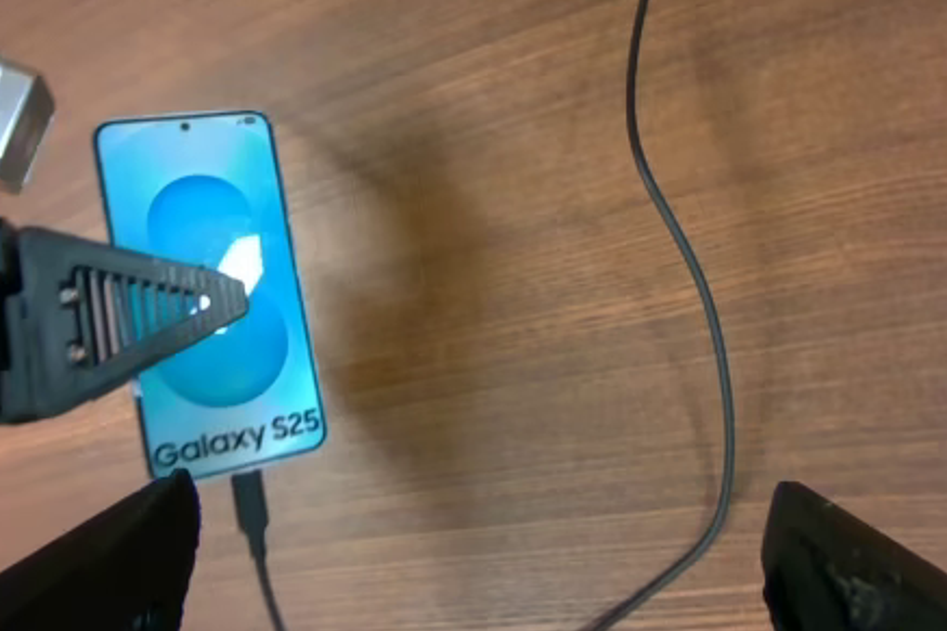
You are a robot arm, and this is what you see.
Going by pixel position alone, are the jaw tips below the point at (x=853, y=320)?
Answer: yes
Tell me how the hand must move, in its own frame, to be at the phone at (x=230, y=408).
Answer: left by 9.9 cm / down by 9.8 cm / forward by 15.3 cm
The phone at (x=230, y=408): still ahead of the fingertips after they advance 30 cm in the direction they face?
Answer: no
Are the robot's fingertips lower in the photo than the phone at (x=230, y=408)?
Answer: yes
